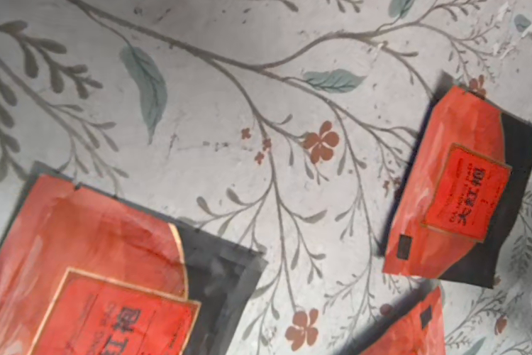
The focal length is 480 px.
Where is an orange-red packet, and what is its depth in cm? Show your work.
Location: (471, 167)
Edge pixels: (433, 277), (493, 106)
Span in the image = sqrt((493 - 433)**2 + (277 - 106)**2) = 181 px
Real span ~ 7.9 cm
Depth = focal length * real span / span in the image = 480 * 7.9 / 181 = 21.0 cm
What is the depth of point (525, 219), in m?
0.260
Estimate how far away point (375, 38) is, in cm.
17.6
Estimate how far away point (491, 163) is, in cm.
22.4
